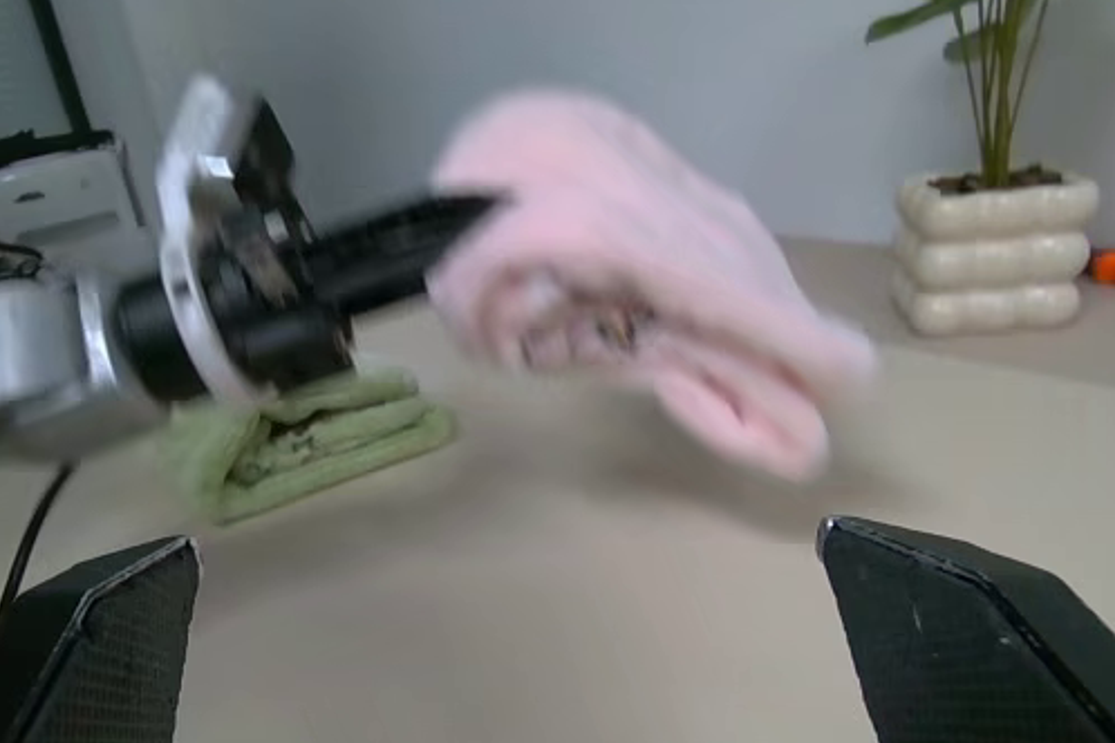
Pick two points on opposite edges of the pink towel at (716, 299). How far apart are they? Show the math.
Real span ≈ 15.9 cm
Opposite edges: (434, 184), (873, 364)
Span in the image = sqrt((873 - 434)^2 + (364 - 184)^2) = 474 px
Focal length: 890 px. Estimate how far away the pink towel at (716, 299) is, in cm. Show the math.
Depth = focal length * real span / span in the image = 890 * 15.9 / 474 = 29.9 cm
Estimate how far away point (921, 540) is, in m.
0.086
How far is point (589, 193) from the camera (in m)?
0.285
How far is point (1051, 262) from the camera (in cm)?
48.5
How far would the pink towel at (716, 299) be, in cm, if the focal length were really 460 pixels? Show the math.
Depth = focal length * real span / span in the image = 460 * 15.9 / 474 = 15.4 cm
